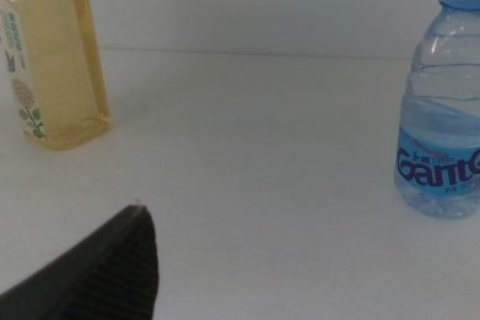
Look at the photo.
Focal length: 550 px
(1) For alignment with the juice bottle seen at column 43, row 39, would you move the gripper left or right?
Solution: left
